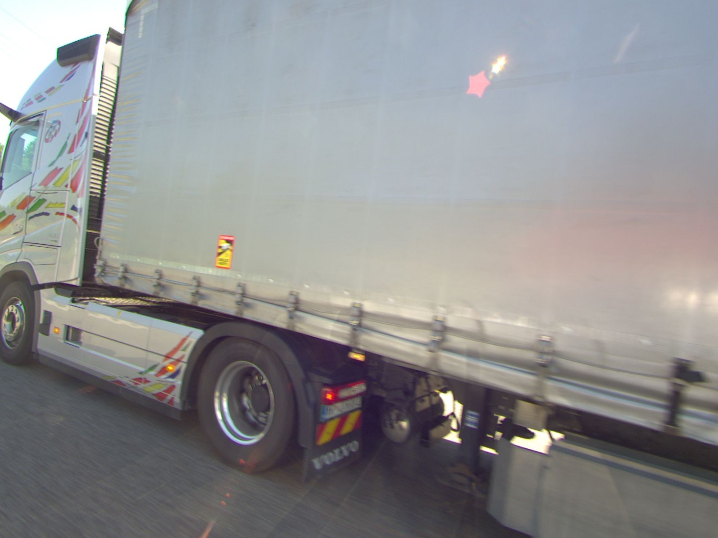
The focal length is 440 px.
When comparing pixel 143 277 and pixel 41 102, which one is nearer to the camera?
pixel 143 277

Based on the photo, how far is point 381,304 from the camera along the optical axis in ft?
8.77

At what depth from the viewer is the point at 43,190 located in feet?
17.6

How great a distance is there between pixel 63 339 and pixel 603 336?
16.6 ft

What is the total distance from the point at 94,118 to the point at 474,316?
460cm

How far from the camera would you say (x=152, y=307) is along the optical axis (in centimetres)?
432

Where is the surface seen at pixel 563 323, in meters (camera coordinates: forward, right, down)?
(2.12, 0.98, 0.25)

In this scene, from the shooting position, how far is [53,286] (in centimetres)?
500

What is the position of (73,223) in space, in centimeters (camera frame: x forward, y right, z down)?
(464, -301, -45)

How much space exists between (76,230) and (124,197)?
81 centimetres

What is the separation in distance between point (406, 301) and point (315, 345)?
148 centimetres

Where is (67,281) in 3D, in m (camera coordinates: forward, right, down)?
(4.56, -3.03, 0.13)

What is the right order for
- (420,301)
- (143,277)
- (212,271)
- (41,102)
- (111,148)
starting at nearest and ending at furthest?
(420,301) < (212,271) < (143,277) < (111,148) < (41,102)

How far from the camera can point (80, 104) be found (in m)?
4.91

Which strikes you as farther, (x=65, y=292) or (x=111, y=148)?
(x=65, y=292)

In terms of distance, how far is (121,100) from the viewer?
447cm

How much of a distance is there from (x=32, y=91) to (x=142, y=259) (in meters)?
2.53

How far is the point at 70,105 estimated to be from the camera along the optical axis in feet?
16.5

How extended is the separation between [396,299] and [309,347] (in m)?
0.99

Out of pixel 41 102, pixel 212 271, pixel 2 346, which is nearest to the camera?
pixel 212 271

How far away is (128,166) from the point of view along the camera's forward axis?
430 centimetres

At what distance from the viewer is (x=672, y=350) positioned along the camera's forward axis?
1878 millimetres
